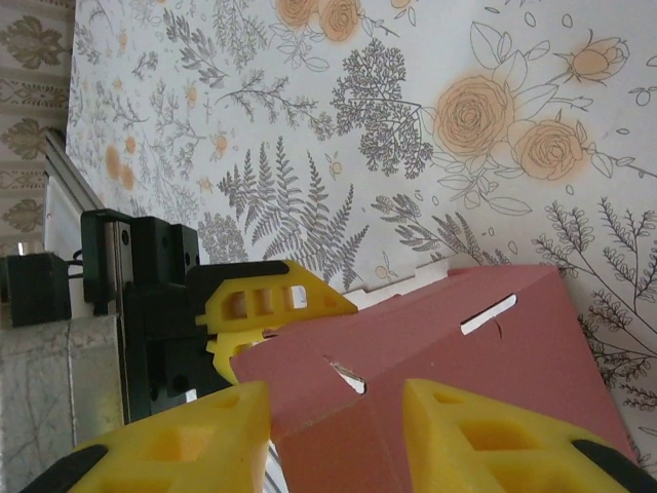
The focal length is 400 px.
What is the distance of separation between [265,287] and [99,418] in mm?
79

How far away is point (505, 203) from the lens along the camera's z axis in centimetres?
19.9

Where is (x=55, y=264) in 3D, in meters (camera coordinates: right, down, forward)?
(-0.064, 0.004, 0.092)

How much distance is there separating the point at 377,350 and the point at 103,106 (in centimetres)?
49.2

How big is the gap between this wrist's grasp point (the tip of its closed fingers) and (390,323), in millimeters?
52

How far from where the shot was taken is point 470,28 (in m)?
0.20

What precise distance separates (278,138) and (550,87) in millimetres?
178

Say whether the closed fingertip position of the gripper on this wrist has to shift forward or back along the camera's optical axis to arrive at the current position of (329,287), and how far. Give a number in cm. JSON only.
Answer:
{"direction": "forward", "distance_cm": 7.3}

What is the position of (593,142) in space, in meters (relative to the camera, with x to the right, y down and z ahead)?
(0.113, -0.045, 0.171)

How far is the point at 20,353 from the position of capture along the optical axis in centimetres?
7.9

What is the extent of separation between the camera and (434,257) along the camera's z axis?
0.23m

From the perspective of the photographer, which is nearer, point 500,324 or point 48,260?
point 48,260

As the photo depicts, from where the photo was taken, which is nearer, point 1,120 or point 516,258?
point 516,258

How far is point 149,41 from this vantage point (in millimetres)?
382

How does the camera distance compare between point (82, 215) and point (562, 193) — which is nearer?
point (82, 215)

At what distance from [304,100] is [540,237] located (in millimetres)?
171

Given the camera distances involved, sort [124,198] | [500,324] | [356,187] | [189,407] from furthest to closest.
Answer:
[124,198], [356,187], [500,324], [189,407]

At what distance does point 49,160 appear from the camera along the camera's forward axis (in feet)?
2.04

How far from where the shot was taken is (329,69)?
25.4 centimetres

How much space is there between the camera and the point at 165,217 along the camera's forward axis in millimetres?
414

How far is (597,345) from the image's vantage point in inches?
7.18

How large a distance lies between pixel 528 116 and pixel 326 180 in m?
0.13

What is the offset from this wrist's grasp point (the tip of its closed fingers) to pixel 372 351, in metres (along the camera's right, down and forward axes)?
(0.011, -0.005, 0.024)

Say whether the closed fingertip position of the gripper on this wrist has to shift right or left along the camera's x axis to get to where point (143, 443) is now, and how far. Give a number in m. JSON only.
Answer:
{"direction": "left", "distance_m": 0.032}

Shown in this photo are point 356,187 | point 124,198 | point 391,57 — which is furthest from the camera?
point 124,198

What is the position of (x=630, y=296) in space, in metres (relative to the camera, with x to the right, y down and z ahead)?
(0.130, 0.022, 0.171)

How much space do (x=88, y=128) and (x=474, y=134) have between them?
496 millimetres
